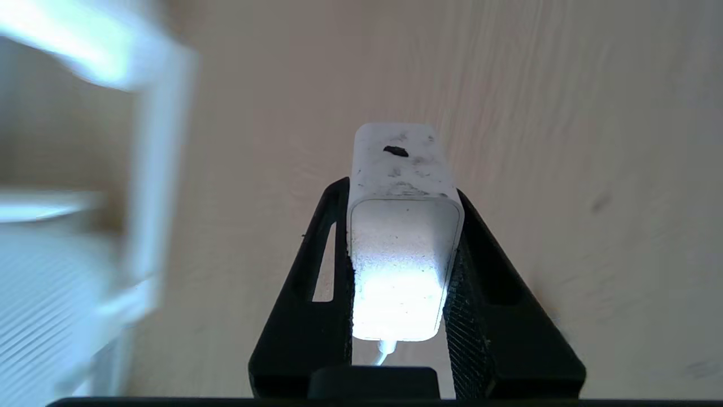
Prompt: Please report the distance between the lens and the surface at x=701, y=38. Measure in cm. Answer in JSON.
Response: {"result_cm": 20.4}

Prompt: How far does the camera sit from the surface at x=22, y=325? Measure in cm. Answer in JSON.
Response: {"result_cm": 20.4}

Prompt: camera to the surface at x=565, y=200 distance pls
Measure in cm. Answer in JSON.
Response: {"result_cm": 21.7}

